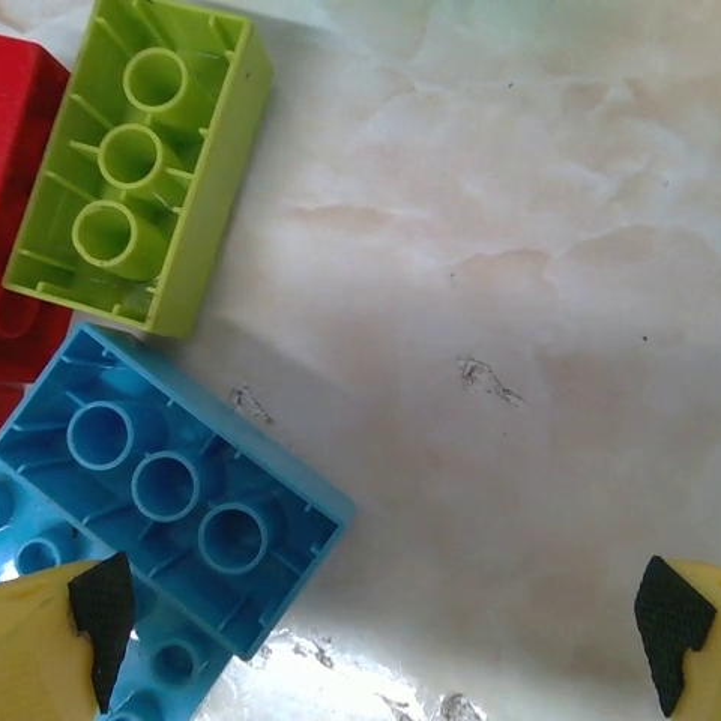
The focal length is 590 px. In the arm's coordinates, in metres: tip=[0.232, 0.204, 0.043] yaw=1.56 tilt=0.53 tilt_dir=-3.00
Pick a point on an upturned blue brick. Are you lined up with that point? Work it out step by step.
Upturned blue brick: pixel (170, 487)
Spot straight below the gripper: (395, 540)
Gap right in the picture ≈ -0.043 m
Gap up in the picture ≈ 0.014 m
Picture right, in the arm's axes = (cos(yaw), sin(yaw)) = (cos(1.56), sin(1.56)) = (0.011, 1.000)
Picture up, in the arm's axes = (-sin(yaw), cos(yaw)) = (-1.000, 0.011)
Move = gap right × picture right + gap up × picture up = -0.043 × (0.011, 1.000) + 0.014 × (-1.000, 0.011) = (-0.014, -0.043) m
New position = tip + move = (0.232, 0.204) + (-0.014, -0.043) = (0.218, 0.161) m
Distance to move = √((-0.014)² + (-0.043)²) = 0.045 m
Lined up (within 0.02 m)? 0.045 ≥ 0.02, so no
